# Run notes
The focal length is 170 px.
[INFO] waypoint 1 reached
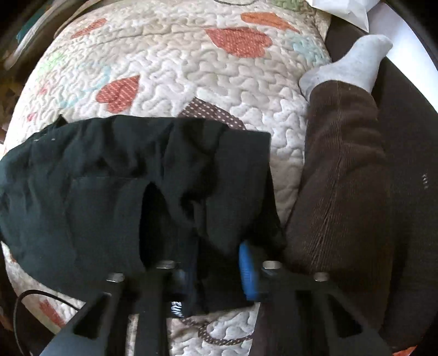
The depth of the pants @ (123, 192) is 0.122 m.
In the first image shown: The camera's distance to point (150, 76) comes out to 0.157 m.
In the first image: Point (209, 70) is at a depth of 0.161 m.
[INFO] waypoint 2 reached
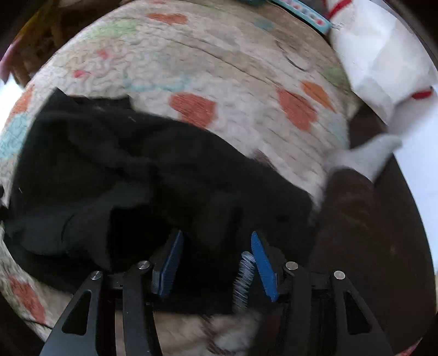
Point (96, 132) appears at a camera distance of 0.118 m.
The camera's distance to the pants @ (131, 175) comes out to 0.127 m.
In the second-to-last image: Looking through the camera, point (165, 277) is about 0.072 m away.
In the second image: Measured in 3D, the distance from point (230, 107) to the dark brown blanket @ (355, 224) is 0.224 m.
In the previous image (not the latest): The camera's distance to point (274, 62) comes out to 0.166 m.
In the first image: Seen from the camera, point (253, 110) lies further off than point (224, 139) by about 0.031 m.
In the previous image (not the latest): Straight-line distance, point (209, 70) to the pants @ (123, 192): 0.160 m.
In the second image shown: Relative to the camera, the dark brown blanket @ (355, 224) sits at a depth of 0.153 m.
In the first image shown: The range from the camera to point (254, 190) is 0.115 m.
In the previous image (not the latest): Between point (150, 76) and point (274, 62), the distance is 0.158 m.
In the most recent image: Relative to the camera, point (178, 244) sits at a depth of 0.100 m.
